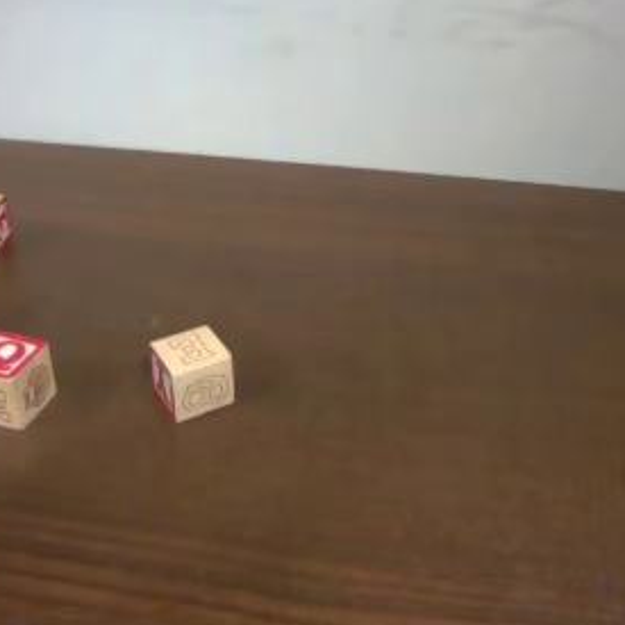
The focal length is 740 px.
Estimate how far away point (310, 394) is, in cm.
37.6
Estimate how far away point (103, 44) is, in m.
0.60
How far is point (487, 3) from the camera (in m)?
0.56
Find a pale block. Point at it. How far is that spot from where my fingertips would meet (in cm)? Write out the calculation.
Where the fingertips would meet: at (326, 518), depth ≈ 9.5 cm
Pale block: at (189, 353), depth ≈ 35.1 cm
Ahead = object depth - fingertip depth = 35.1 - 9.5 = 25.6 cm
Right of the fingertips ≈ -6.5 cm
Down from the fingertips ≈ 1.5 cm
Straight-line distance = √(ahead² + right² + down²) = √(25.6² + (-6.5)² + 1.5²) = 26.5 cm
